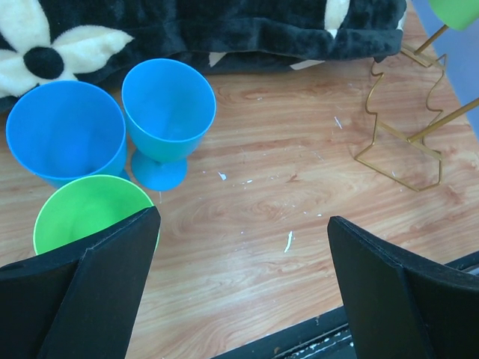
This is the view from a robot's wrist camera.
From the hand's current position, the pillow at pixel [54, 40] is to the left.
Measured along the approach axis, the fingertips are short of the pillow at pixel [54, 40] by 7.3 inches.
